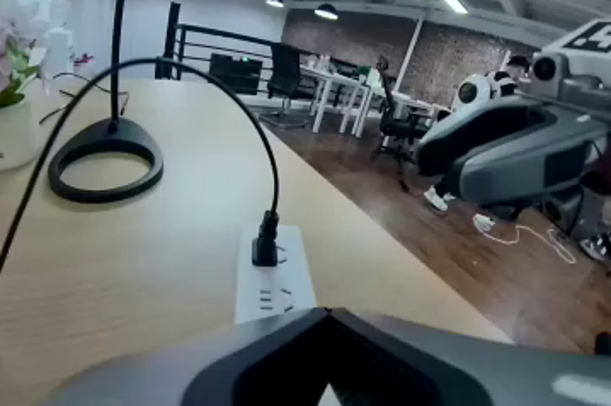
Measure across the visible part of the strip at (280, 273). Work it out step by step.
Real size ~ 5.5 cm
Edges: (237, 273), (308, 273)
Apparent size = 308 - 237 = 71 px
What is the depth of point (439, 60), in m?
3.711
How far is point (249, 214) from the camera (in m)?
0.287
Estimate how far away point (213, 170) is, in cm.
34.6
